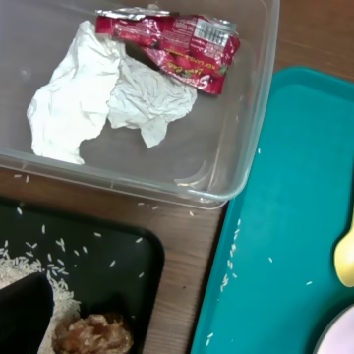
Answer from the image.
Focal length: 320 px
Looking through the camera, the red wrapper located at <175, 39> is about 31.0 cm away.
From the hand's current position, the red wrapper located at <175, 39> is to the left.
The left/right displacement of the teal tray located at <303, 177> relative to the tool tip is 10.6 cm right.
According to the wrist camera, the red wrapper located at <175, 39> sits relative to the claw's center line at 5.6 cm up.
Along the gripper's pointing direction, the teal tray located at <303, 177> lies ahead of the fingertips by 24.0 cm.
